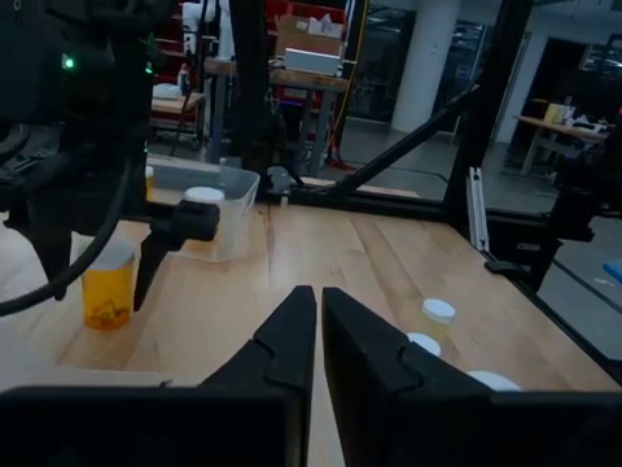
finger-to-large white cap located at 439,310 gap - 28.1cm
